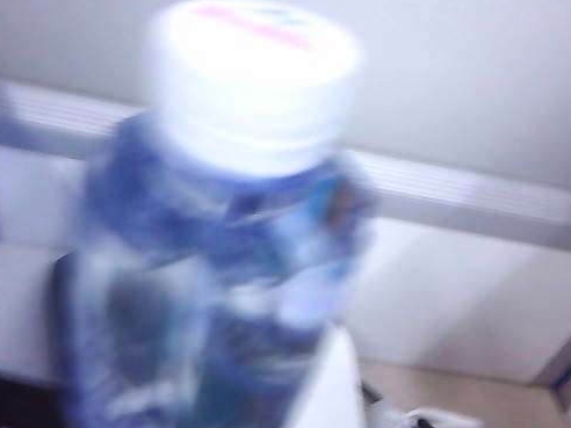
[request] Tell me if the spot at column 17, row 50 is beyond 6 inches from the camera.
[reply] yes
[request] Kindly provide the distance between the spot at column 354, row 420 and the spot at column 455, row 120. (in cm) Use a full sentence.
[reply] The real-world distance between the spot at column 354, row 420 and the spot at column 455, row 120 is approximately 17.4 centimetres.
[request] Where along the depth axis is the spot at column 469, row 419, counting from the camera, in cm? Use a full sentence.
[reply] From the lens, the spot at column 469, row 419 is about 36.5 centimetres away.
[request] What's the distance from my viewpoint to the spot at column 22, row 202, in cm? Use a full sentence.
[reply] From the viewpoint of this photo, the spot at column 22, row 202 is 30.4 centimetres away.
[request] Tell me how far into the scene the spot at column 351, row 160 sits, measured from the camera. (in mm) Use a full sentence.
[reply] Measured from the camera, the spot at column 351, row 160 is 311 millimetres away.
